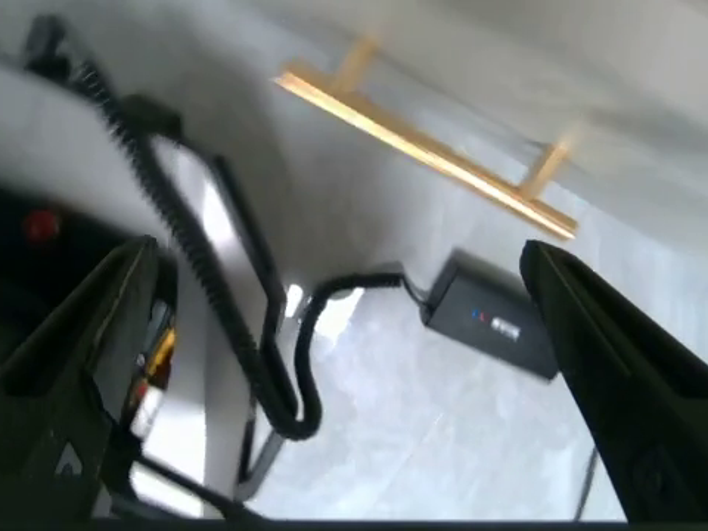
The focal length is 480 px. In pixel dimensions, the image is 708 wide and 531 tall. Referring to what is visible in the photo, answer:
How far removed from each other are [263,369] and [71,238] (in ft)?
0.85

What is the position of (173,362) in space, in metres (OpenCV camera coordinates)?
(-0.206, 0.110, 0.530)

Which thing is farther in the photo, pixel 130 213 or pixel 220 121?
pixel 220 121

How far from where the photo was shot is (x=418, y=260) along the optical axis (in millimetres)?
705

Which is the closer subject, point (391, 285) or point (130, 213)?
point (130, 213)

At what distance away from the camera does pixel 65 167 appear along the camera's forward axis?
466 millimetres

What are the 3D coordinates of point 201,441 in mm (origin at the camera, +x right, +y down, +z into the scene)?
(-185, 214, 567)

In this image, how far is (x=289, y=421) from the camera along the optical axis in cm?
58.2

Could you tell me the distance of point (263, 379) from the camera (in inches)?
21.69

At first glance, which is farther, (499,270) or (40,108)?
(499,270)

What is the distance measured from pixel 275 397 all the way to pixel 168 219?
24.8 centimetres

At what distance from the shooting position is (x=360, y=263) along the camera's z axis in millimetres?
706

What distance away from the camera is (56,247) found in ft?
1.62

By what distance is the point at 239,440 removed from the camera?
23.29 inches

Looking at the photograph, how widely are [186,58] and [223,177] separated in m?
0.26

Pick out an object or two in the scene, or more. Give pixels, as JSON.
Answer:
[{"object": "brass handle", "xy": [429, 148]}]

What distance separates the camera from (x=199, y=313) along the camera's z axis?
504 mm

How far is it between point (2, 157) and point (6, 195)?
0.04 metres
